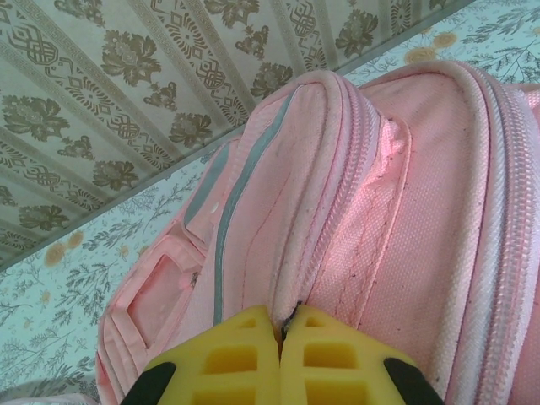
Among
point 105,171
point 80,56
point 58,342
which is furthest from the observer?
point 105,171

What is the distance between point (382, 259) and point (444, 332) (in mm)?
23

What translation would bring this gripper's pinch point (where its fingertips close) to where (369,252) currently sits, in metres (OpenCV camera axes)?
(0.026, -0.020, 0.001)

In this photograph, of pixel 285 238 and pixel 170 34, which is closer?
pixel 285 238

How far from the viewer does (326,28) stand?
45.1 centimetres

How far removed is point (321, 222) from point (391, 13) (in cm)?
49.7

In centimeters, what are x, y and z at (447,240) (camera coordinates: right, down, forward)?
(4.7, 1.0, 8.8)

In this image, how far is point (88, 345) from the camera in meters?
0.416

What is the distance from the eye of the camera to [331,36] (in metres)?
0.463

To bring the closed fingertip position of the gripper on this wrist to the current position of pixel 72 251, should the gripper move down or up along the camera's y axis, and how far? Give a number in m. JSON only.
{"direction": "down", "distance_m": 0.041}

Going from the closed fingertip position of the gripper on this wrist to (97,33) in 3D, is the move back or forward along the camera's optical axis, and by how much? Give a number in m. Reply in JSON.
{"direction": "forward", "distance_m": 0.263}

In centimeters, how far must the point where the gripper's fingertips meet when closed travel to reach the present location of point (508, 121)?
8.9

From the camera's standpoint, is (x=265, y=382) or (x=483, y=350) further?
(x=483, y=350)

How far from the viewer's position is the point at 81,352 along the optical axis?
16.34 inches

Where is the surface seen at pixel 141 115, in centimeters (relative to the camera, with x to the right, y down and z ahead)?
(-18.2, -12.1, 45.1)

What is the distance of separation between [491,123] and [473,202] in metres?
0.027

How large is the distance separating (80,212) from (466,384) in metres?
0.598

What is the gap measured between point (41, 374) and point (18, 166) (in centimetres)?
27.6

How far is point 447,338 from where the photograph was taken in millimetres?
79

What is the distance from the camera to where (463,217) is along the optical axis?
8.8cm

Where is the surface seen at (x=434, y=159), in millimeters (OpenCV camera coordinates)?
(50, -13, 101)

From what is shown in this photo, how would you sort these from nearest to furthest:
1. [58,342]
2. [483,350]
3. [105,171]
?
[483,350] < [58,342] < [105,171]

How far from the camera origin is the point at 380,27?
48.0 centimetres

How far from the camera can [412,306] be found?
0.087 meters

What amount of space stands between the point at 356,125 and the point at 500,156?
4.1 cm

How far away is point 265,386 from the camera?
5.6 cm

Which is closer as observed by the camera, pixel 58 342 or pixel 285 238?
pixel 285 238
